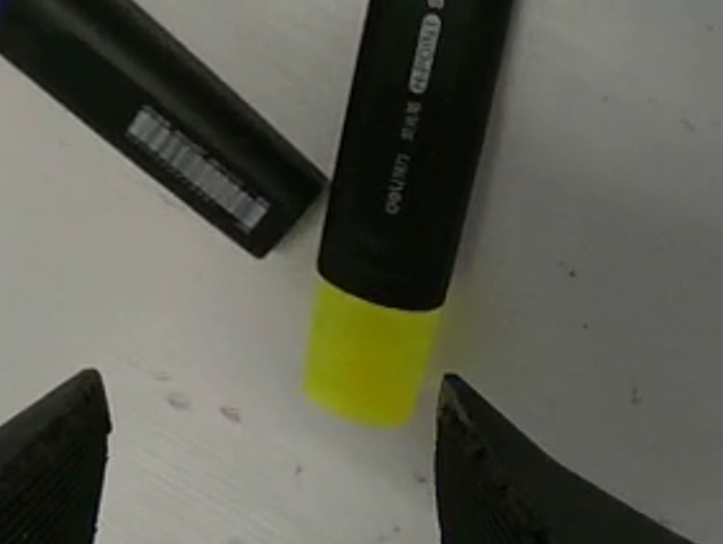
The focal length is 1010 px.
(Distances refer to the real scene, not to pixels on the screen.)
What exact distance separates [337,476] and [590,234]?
0.096 m

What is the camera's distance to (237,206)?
0.206m

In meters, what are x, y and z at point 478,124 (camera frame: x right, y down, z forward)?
(0.021, -0.027, 0.183)

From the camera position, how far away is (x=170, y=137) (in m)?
0.202

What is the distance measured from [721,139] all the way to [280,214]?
84mm

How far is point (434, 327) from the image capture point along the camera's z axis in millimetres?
208

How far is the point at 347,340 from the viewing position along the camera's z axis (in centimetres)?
20.9

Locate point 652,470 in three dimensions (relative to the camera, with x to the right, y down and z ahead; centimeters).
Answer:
(6.2, 4.2, 21.7)

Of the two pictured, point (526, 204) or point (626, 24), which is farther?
point (526, 204)

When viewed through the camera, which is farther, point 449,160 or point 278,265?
point 278,265

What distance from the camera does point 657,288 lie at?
0.641 ft

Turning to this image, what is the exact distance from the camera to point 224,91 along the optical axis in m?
0.204

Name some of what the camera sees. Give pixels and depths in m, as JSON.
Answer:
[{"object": "yellow-ended marker", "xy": [411, 152], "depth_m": 0.184}, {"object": "purple-ended marker", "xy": [93, 75], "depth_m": 0.200}]

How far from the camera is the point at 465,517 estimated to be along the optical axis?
116mm

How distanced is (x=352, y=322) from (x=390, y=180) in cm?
3.3

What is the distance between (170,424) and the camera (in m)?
0.265

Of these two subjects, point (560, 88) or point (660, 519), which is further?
point (660, 519)

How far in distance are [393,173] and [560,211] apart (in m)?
0.034
